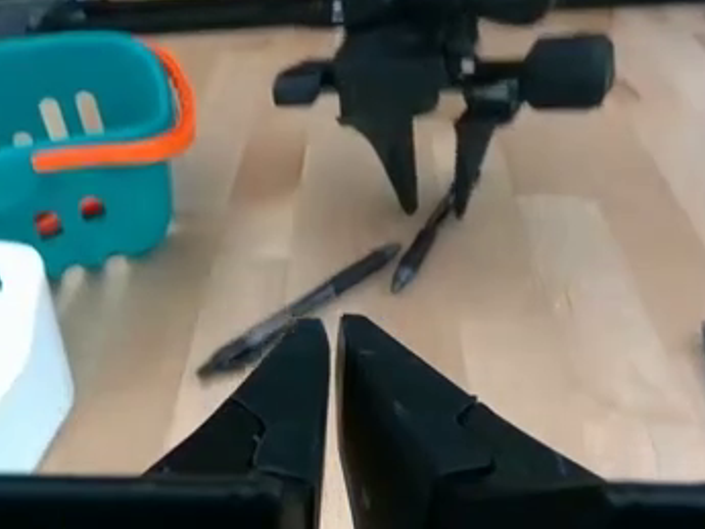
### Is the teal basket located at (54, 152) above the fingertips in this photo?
yes

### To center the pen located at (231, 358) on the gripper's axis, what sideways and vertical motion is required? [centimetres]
left 3 cm, then down 12 cm

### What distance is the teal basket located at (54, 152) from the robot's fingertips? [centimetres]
about 26 cm

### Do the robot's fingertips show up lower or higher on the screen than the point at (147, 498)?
higher

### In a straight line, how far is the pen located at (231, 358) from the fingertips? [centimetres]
about 24 cm

